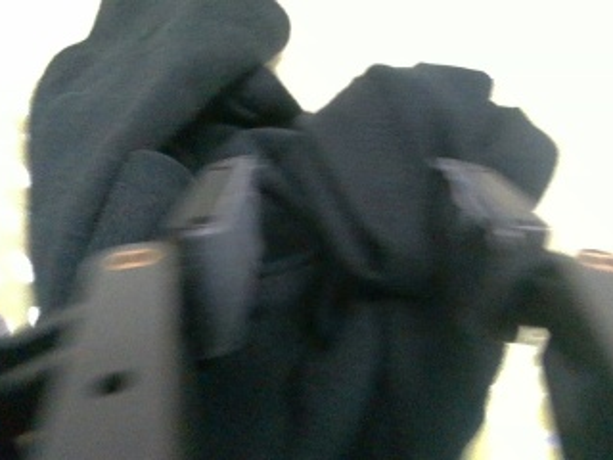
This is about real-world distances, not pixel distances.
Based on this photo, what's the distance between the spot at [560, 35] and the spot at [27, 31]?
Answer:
226 millimeters
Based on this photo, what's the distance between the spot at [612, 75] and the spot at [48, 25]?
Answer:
242 millimeters
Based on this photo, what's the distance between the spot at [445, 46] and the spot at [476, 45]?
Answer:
14 millimeters
